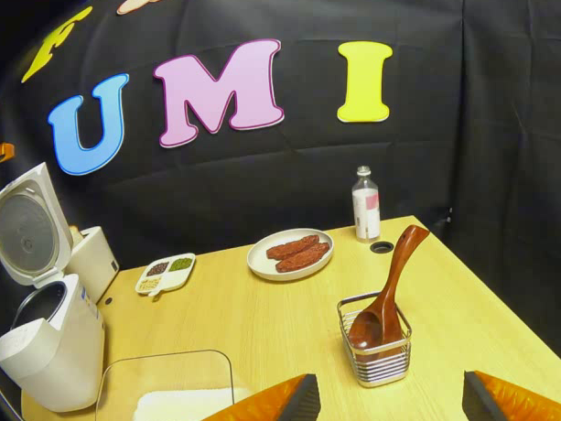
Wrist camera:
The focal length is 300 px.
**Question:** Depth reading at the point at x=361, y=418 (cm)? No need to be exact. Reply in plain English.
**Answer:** The distance from the camera to the point at x=361, y=418 comes out to 25 cm.

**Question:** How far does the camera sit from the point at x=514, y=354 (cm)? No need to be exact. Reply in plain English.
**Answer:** The point at x=514, y=354 lies at roughly 25 cm from the camera.

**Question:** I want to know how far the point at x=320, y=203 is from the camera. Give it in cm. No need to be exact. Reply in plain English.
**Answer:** The camera is separated from the point at x=320, y=203 by 89 cm.

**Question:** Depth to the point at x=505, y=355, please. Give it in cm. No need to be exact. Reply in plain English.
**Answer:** The point at x=505, y=355 appears at a camera distance of 26 cm.

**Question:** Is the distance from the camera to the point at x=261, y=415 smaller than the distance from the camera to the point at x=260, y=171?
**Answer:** Yep

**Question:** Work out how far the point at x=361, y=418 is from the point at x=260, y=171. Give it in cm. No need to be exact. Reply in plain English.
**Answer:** The point at x=260, y=171 lies at a distance from the point at x=361, y=418 of about 72 cm.

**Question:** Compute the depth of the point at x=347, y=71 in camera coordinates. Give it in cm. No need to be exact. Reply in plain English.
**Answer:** In this image, the depth of the point at x=347, y=71 is roughly 78 cm.

